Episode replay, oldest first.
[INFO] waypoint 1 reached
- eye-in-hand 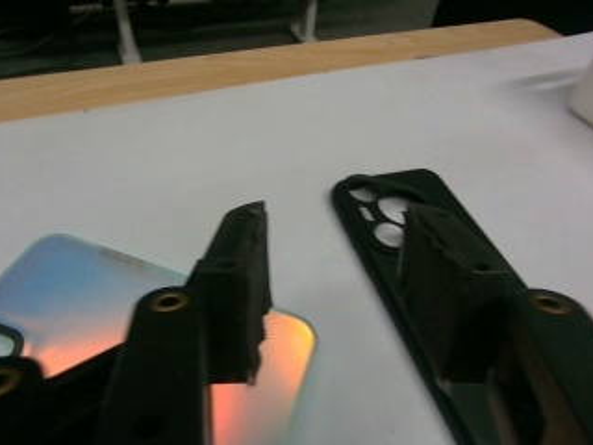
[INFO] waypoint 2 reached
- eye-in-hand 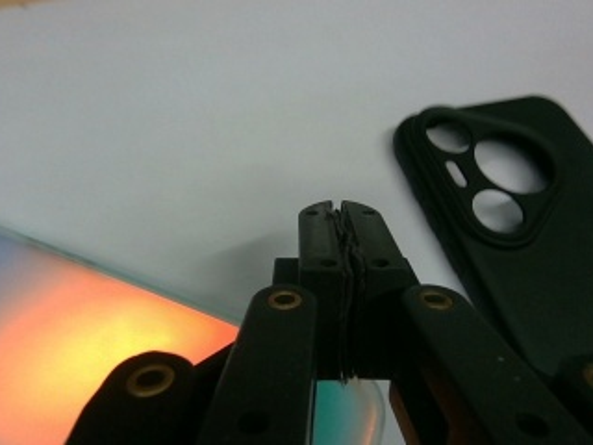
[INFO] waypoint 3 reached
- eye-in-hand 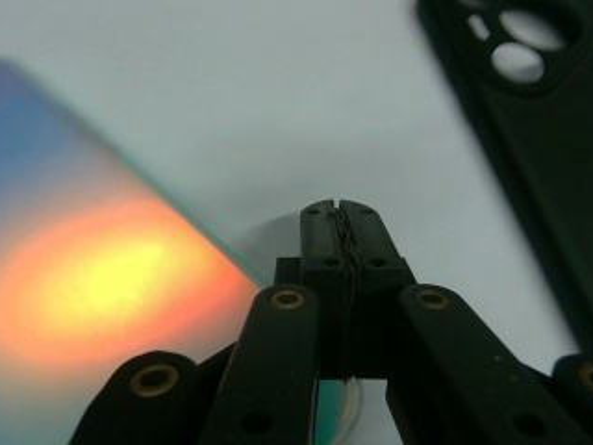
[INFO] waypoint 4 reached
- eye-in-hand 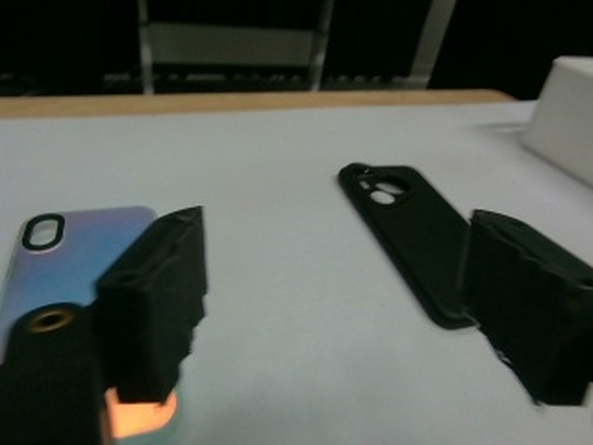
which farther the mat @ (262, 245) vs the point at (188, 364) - The mat @ (262, 245)
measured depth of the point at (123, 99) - 0.443 meters
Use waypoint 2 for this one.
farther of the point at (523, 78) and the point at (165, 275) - The point at (523, 78)
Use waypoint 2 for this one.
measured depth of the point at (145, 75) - 0.173 meters
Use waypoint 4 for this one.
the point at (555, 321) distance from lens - 0.069 meters
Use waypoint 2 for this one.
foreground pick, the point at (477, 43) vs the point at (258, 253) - The point at (258, 253)
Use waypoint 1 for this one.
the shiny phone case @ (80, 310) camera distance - 0.184 meters
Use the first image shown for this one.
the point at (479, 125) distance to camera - 0.329 meters
